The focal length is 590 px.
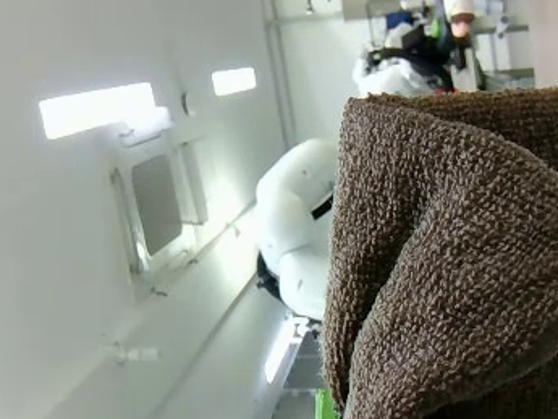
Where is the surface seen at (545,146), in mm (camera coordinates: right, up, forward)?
(62, 15, 127)

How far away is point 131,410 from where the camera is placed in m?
2.899

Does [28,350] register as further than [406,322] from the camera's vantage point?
Yes

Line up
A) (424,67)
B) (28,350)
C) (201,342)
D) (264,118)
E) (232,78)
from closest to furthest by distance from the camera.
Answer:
1. (424,67)
2. (28,350)
3. (201,342)
4. (232,78)
5. (264,118)

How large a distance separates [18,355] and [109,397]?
2.170 feet

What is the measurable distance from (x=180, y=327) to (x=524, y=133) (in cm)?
355.6

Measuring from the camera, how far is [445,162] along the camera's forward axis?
0.387 ft

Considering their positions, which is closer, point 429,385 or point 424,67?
point 429,385

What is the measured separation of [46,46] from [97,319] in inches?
53.50

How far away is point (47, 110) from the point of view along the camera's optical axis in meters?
2.555

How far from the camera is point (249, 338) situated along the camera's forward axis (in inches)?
181.14

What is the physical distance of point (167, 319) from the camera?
11.106 ft

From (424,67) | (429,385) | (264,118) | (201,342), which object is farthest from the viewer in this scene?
(264,118)

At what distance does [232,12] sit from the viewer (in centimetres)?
503.5

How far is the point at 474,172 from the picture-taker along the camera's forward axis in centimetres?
11.3

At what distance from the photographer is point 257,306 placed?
4.849m

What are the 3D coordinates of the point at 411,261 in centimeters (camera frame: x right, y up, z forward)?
(2.7, -1.0, 11.6)

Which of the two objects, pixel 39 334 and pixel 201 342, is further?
pixel 201 342

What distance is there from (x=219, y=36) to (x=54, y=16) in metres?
2.171

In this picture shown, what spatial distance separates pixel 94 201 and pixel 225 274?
1.619m

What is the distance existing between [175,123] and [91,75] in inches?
35.33

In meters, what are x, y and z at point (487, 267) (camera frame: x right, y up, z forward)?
(0.041, -0.011, 0.110)

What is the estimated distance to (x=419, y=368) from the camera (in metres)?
0.108
